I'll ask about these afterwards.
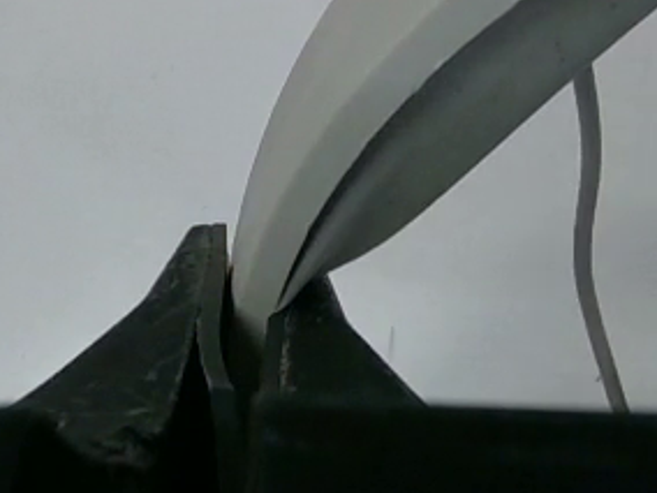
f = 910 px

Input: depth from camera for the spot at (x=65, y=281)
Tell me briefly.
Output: Looks like 436 millimetres.
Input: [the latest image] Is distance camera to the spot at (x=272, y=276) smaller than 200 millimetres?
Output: Yep
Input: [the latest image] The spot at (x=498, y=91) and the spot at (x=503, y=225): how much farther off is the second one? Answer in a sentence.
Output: My estimate is 304 millimetres.
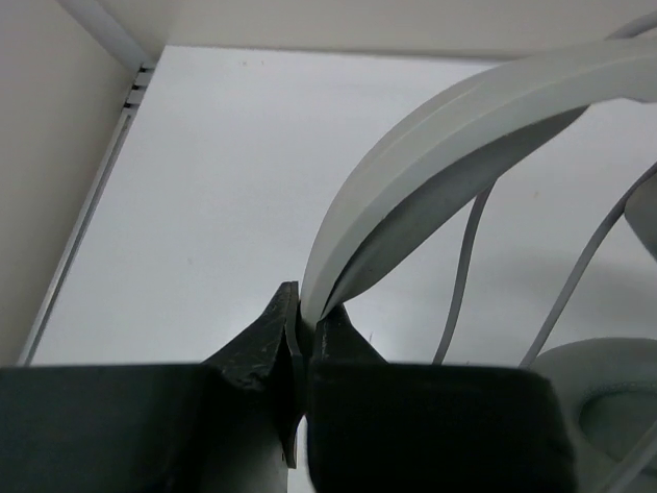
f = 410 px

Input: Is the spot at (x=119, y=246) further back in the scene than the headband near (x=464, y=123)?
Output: Yep
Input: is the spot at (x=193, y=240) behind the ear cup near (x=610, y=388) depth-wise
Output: Yep
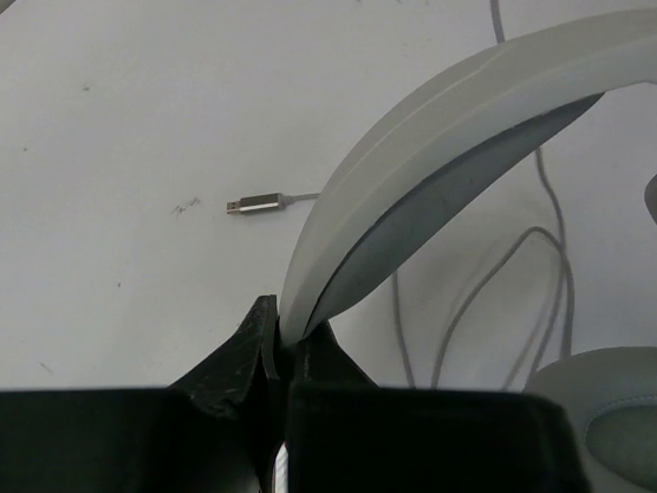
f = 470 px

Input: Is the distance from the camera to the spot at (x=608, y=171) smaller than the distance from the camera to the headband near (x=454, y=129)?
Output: Nope
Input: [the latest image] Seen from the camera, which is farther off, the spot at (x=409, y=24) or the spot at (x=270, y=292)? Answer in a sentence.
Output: It's the spot at (x=409, y=24).
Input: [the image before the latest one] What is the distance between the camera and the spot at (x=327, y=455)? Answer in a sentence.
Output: The camera is 30 millimetres from the spot at (x=327, y=455).
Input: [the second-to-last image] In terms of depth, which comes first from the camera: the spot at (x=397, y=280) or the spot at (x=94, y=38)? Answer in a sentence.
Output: That would be the spot at (x=397, y=280).
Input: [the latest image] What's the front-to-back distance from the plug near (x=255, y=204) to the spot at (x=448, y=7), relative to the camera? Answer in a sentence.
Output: That's about 63 millimetres.
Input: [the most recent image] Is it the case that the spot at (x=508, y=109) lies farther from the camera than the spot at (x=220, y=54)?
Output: Nope
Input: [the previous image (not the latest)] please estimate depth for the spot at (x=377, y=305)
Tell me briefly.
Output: Approximately 387 millimetres.
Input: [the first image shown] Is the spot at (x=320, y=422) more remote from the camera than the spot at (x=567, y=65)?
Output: Nope
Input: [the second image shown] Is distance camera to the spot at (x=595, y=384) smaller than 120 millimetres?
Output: Nope
